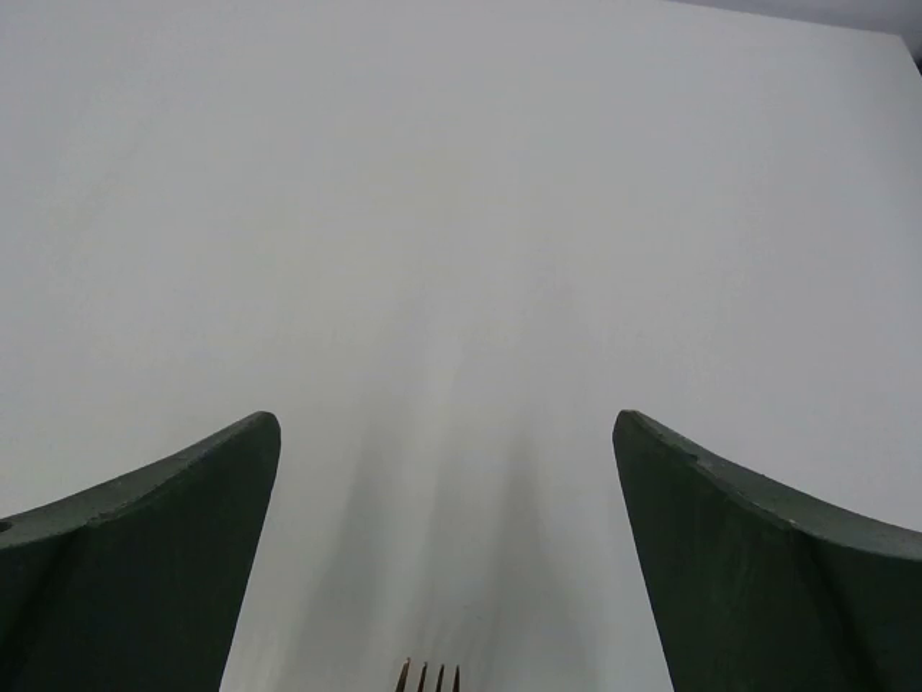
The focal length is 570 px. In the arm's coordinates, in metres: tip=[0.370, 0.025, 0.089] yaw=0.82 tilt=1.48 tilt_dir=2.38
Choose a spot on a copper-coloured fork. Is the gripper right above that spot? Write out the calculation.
Copper-coloured fork: at (405, 671)
Spot straight below the gripper: (437, 518)
Error right in the image ≈ -0.010 m
Error up in the image ≈ -0.050 m
Image right, in the arm's axes = (cos(yaw), sin(yaw)) = (cos(0.82), sin(0.82)) = (0.682, 0.731)
Image up, in the arm's axes = (-sin(yaw), cos(yaw)) = (-0.731, 0.682)
Move = error right × image right + error up × image up = -0.010 × (0.682, 0.731) + (-0.050) × (-0.731, 0.682) = (0.030, -0.041) m
Goal = tip + move = (0.370, 0.025) + (0.030, -0.041) = (0.400, -0.016) m
Distance to move = √(0.030² + (-0.041)²) = 0.051 m
Lined up (within 0.02 m)? 0.051 ≥ 0.02, so no
